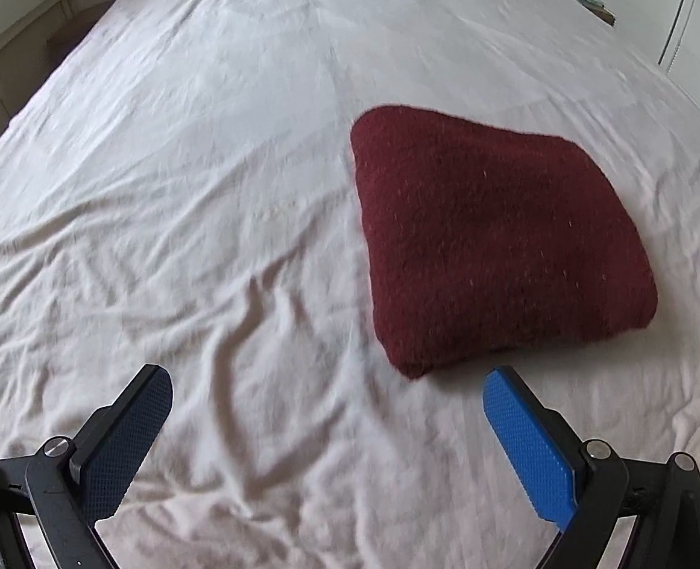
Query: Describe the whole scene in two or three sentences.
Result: A wrinkled, whitish sheet covers a broad flat surface that looks like a bed. A neatly folded maroon piece of fabric rests on it, right of centre. Two black gripper fingers with blue textured pads reach in from the bottom corners.
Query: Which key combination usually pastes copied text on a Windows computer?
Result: Ctrl+V
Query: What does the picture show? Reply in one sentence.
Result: A folded dark red fabric item lies on a wrinkled pale sheet, with the two blue-padded jaws of a gripper in the foreground.
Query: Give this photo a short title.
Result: Folded maroon cloth on pale sheet
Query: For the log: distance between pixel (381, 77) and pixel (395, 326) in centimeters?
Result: 39.7 cm
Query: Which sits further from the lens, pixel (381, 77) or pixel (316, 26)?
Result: Pixel (316, 26)
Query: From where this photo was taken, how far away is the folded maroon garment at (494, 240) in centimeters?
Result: 26.6 cm
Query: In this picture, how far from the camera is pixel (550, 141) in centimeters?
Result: 33.9 cm
